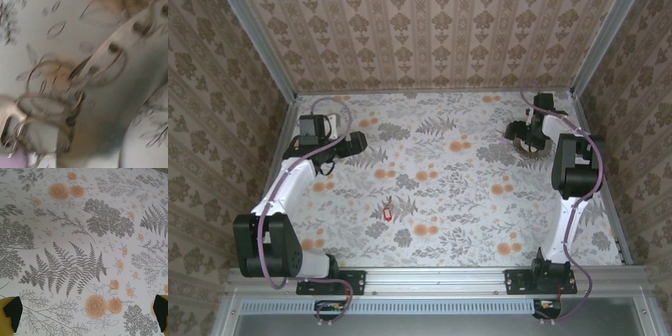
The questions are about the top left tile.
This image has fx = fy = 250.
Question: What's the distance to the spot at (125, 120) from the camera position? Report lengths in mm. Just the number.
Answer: 97

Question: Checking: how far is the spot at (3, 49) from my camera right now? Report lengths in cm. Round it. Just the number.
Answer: 11

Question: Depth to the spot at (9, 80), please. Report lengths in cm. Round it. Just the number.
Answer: 11

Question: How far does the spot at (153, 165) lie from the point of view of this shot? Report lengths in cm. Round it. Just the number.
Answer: 10

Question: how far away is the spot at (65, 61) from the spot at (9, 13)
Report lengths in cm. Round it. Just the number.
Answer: 3

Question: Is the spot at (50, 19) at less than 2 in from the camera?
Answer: No.

